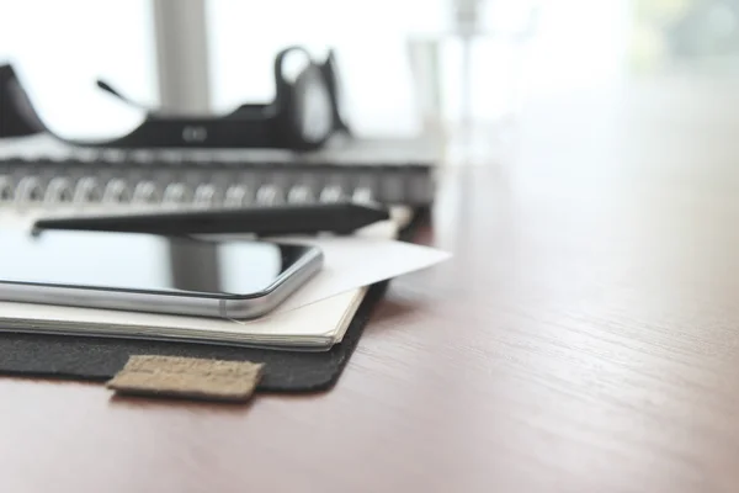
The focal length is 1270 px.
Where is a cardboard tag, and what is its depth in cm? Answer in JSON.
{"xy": [187, 377], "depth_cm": 38.6}
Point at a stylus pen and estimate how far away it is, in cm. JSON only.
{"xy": [233, 220], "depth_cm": 52.3}
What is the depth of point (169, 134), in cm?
64.9
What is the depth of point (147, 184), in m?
0.615
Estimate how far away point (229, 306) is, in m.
0.415
